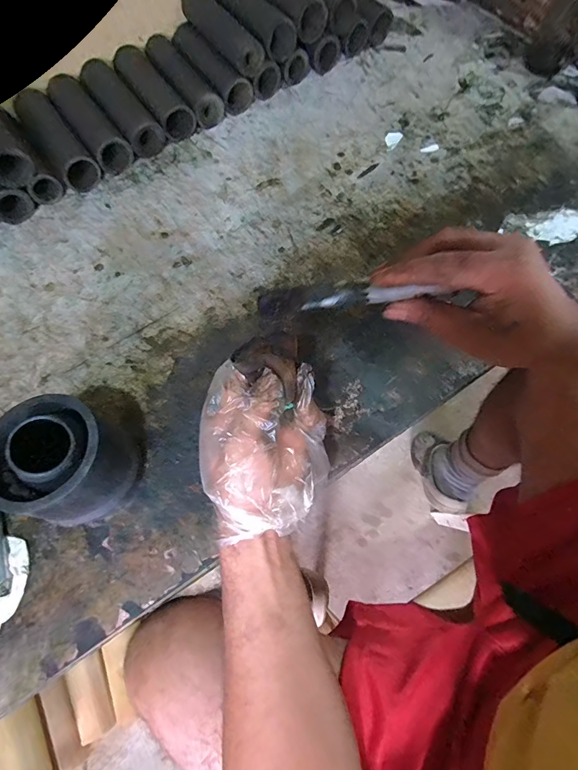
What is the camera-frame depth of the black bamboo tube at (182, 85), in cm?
63.5
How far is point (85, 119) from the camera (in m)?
0.57
